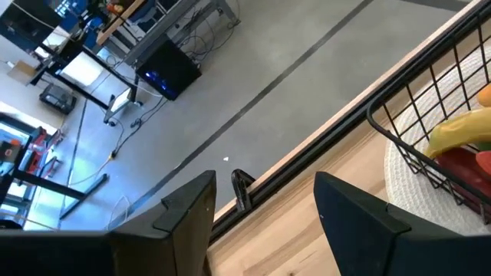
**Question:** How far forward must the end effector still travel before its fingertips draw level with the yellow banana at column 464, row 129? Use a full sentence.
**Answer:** In the pointing direction, the distance still to close between the jaws and the yellow banana at column 464, row 129 is 5.6 inches.

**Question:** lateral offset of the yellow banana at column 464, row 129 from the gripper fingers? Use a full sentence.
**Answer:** Taken left-right from the claw, the yellow banana at column 464, row 129 is located 8.2 inches to the right.

